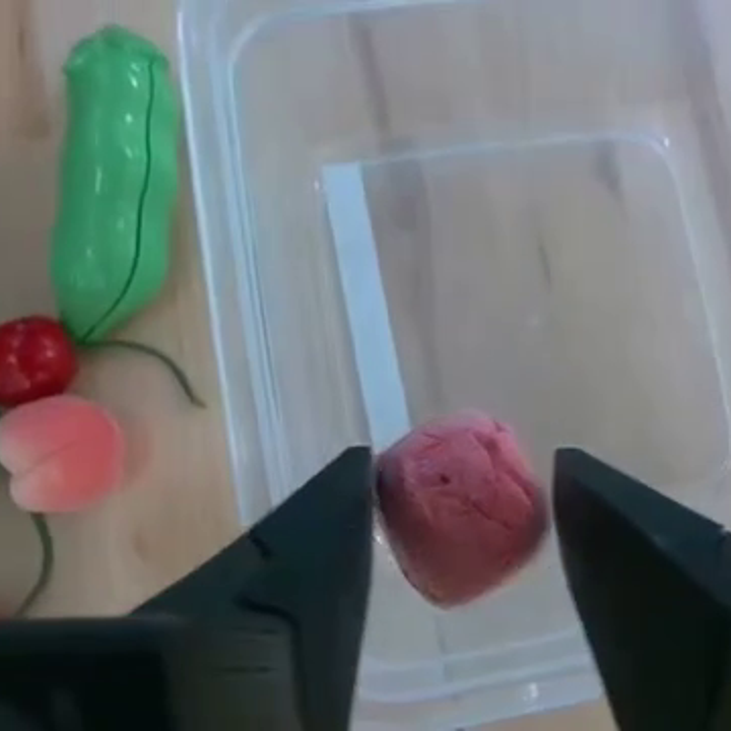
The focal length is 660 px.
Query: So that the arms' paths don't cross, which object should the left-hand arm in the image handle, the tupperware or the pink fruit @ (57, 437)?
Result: the pink fruit
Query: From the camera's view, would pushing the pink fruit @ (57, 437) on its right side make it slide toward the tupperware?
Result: no
